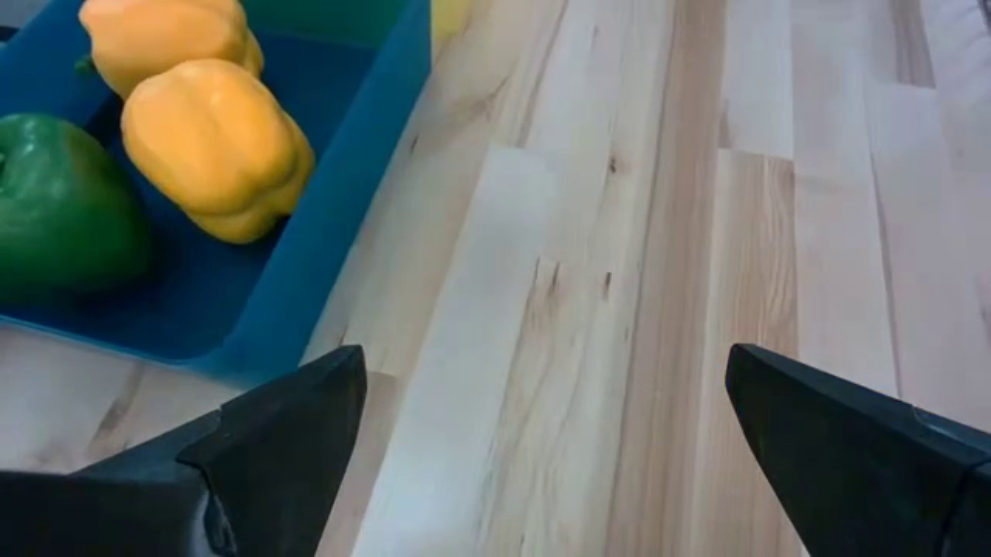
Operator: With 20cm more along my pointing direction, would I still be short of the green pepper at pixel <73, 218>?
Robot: No.
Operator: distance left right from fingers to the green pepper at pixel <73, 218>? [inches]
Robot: The lateral shift required before the jaws line up with the green pepper at pixel <73, 218> is 7.3in to the left.
